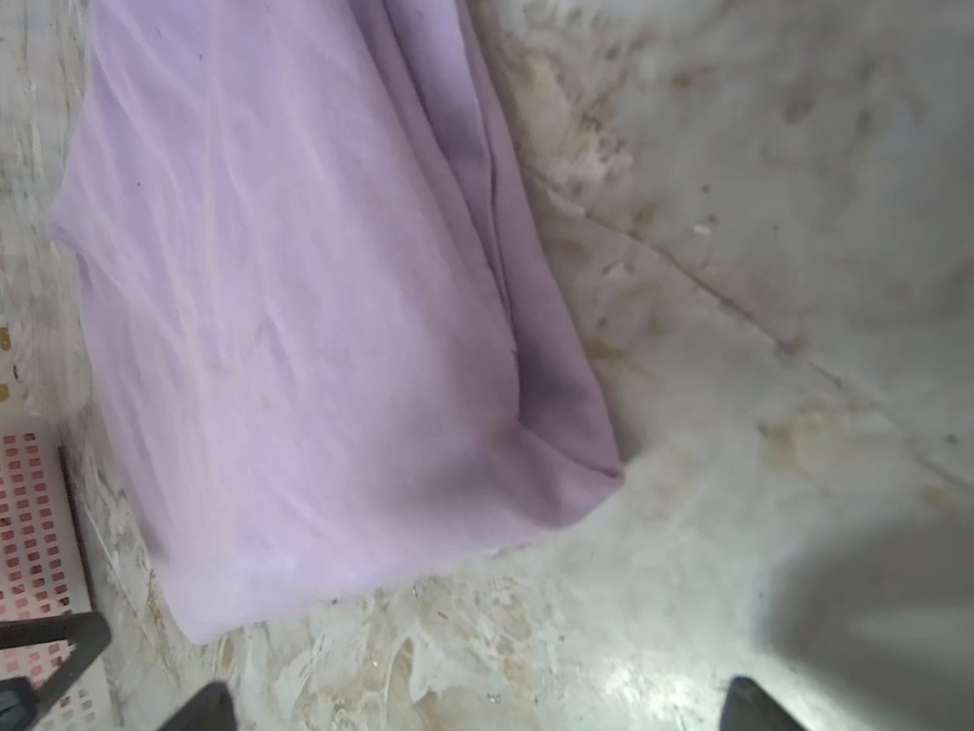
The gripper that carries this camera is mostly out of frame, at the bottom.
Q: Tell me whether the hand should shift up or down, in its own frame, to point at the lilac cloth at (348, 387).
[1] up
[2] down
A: 1
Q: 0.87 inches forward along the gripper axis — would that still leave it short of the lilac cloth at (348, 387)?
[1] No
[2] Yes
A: 2
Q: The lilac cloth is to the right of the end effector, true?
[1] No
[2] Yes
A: 1
